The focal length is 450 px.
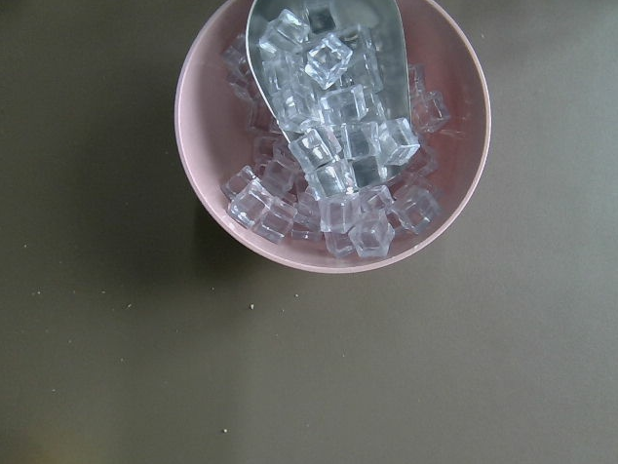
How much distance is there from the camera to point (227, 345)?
36.4 centimetres

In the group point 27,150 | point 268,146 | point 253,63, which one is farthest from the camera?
point 27,150

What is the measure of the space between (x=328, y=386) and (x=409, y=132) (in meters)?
0.208

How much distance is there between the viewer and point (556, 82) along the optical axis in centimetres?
38.9

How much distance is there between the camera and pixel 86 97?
376 mm

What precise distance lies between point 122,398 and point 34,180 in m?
0.190

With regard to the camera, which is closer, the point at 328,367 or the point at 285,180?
the point at 285,180

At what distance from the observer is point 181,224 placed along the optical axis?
370mm

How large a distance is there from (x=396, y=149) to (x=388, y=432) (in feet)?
0.743

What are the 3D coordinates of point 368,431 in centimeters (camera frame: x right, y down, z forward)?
(4.8, 16.0, 36.1)

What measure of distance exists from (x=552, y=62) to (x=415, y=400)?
0.311 metres

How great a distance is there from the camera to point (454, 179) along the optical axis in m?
0.309

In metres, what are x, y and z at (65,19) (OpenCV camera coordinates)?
(-0.206, -0.181, 0.380)

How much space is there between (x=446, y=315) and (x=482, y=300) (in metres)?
0.032

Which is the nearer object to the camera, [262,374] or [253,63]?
[253,63]

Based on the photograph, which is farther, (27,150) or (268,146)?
(27,150)

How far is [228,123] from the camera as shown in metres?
0.344

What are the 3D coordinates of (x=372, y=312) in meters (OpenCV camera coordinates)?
(0.052, 0.066, 0.369)

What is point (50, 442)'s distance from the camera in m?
0.354

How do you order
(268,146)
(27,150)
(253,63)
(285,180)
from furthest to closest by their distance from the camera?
(27,150), (268,146), (285,180), (253,63)

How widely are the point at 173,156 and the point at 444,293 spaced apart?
0.825ft

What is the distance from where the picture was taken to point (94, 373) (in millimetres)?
359

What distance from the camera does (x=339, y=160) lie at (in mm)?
293
